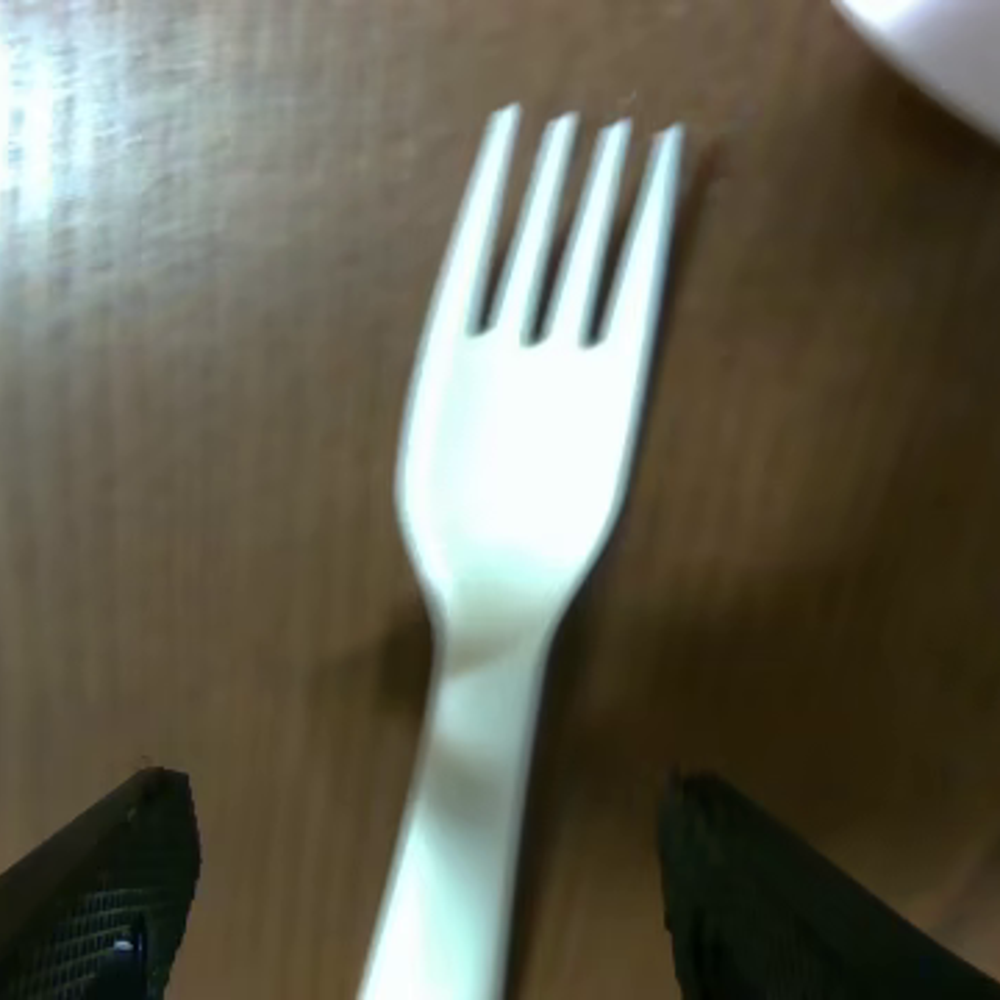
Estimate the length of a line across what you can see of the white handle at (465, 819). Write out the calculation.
True size ≈ 1.6 cm
Edges: (407, 812), (520, 826)
Size in pixels = √((520 − 407)² + (826 − 812)²) = 114 px
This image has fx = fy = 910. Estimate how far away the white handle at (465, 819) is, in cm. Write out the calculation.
Distance = focal length × true size / size in pixels = 910 × 1.6 / 114 = 12.8 cm
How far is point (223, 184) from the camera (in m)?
0.099
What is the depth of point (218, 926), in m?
0.137
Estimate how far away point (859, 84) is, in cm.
9.4
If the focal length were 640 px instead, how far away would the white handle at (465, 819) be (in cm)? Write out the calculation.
Distance = focal length × true size / size in pixels = 640 × 1.6 / 114 = 9.0 cm
